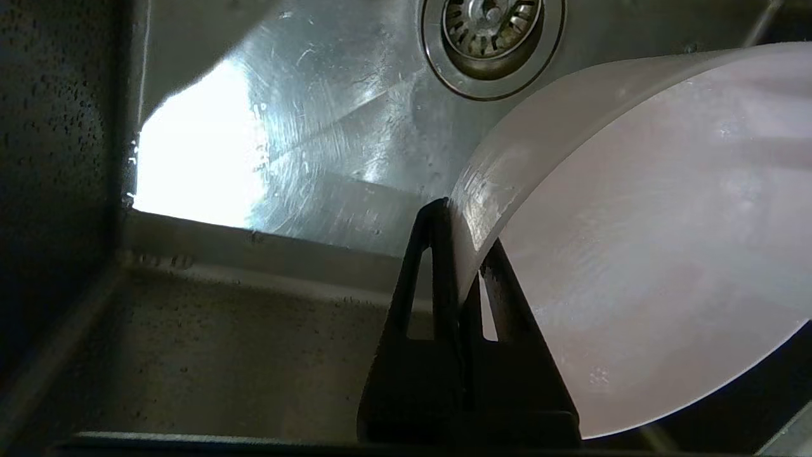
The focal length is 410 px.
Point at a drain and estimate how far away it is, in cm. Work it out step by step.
Position in the image: (489, 37)
Endpoints: (425, 49), (554, 49)
Apparent size = 554 - 425 = 129 px
Actual size ≈ 10.3 cm
Depth = focal length × actual size / apparent size = 410 × 10.3 / 129 = 32.7 cm
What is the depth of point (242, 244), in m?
0.356
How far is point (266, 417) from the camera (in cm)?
28.5
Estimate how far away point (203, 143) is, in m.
0.306
